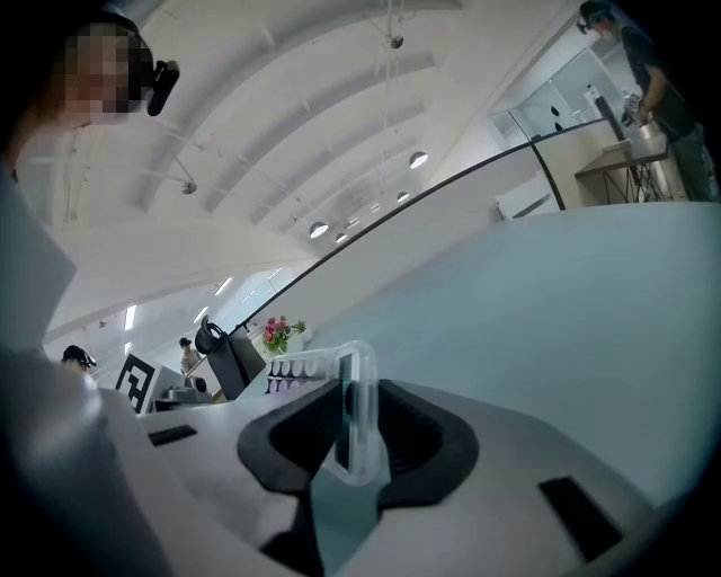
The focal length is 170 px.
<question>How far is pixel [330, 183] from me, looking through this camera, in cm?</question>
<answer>431.7</answer>
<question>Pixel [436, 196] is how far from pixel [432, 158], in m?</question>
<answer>5.794</answer>
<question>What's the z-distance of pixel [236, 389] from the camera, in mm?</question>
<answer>694</answer>
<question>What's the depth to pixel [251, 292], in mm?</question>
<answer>5443</answer>
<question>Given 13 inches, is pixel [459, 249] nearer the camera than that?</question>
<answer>Nope.</answer>
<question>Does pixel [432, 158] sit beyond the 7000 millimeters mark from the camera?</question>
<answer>Nope.</answer>
